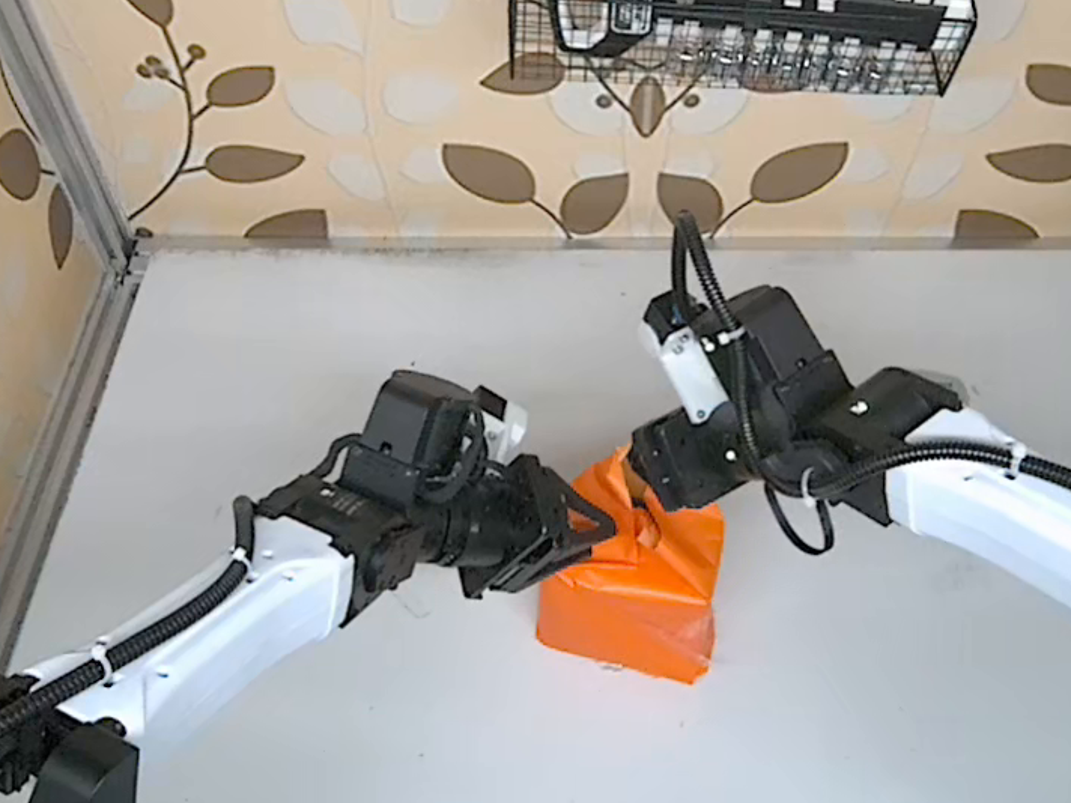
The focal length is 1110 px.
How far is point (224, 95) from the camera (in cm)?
111.0
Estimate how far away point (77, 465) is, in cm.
106.6
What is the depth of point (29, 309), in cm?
106.9
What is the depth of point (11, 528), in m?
1.07
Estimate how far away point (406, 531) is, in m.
0.67
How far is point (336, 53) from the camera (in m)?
1.08
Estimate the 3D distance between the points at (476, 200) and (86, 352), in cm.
45.4
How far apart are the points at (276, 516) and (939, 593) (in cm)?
61.1
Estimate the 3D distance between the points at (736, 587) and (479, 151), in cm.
52.9
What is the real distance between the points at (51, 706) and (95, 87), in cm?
82.7
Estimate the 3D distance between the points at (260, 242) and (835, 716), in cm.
78.8
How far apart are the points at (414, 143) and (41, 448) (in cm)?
49.1
